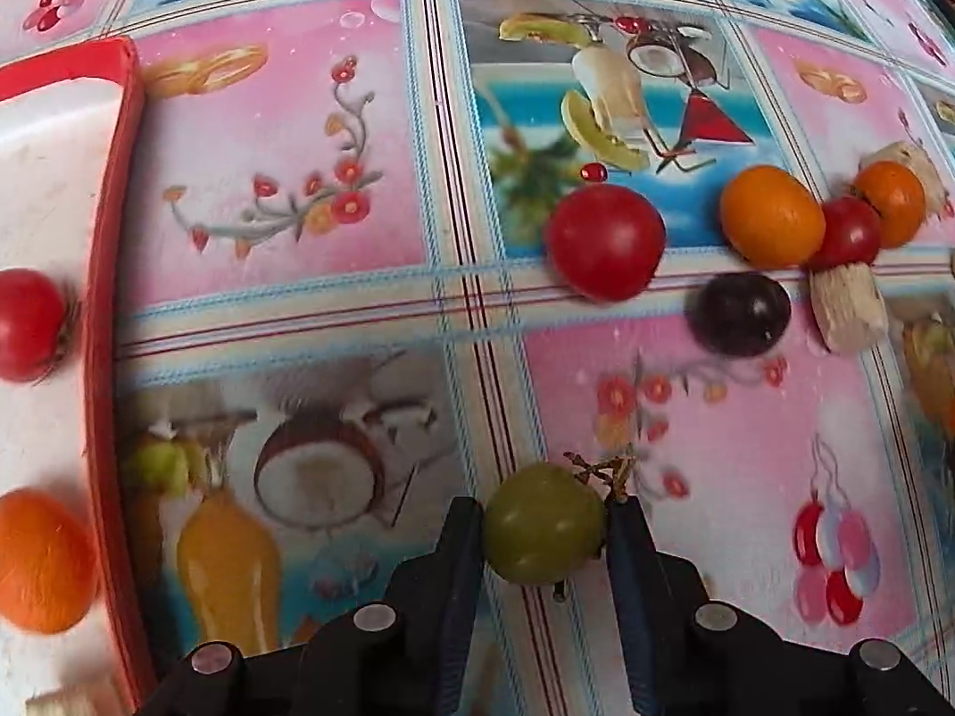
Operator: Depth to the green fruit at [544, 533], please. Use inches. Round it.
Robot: 4 in
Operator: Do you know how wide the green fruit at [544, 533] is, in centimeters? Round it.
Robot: 3 cm
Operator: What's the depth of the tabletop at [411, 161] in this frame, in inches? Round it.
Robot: 6 in
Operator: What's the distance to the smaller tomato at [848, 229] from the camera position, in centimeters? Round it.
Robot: 16 cm
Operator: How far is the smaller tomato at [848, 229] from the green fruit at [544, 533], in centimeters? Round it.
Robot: 14 cm
